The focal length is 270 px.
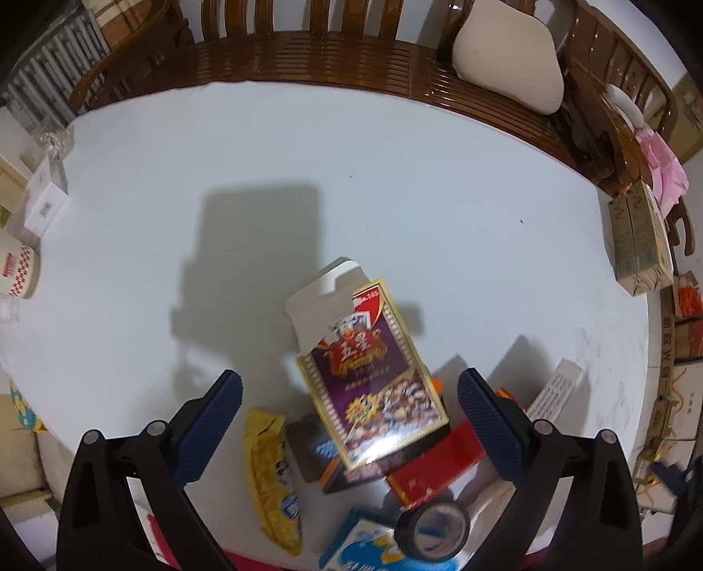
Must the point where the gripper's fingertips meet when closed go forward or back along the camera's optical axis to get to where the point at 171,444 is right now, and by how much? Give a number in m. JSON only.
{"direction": "back", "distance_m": 0.071}

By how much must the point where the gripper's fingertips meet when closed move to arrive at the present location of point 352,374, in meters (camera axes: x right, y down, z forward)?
(0.002, 0.006, 0.004)

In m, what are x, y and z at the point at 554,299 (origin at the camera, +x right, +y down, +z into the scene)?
(0.192, 0.004, 0.200)

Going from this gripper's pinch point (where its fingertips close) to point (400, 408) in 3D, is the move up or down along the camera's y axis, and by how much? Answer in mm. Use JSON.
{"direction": "down", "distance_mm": 25}

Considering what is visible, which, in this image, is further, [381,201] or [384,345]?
[381,201]

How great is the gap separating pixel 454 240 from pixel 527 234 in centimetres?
8.6

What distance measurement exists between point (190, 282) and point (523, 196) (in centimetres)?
32.0

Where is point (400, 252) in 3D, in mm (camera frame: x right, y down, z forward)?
(38, -33, 200)

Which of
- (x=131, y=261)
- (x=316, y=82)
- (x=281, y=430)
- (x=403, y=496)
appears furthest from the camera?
(x=316, y=82)

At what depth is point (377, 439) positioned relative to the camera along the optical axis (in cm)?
12.7

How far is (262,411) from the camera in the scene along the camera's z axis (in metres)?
0.170

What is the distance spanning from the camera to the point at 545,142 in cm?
55.0

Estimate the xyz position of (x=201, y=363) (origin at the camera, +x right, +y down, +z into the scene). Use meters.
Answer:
(-0.109, 0.050, 0.173)

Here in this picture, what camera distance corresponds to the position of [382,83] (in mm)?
547

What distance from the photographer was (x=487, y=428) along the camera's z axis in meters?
0.080

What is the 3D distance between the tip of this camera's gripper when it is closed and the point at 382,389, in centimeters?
2.2

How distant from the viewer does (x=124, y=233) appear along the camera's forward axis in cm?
18.9

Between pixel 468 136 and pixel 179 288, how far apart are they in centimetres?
31.5

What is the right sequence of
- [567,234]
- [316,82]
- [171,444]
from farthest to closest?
[316,82] → [567,234] → [171,444]

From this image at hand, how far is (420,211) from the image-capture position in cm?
20.9

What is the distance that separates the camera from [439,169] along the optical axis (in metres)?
0.220

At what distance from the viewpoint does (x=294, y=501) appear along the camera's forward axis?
142 mm

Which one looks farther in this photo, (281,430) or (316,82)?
(316,82)

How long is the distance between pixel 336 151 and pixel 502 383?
243mm

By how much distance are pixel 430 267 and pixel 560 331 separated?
0.481 ft

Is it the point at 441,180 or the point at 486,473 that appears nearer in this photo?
the point at 486,473

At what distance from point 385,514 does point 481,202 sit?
0.908 ft
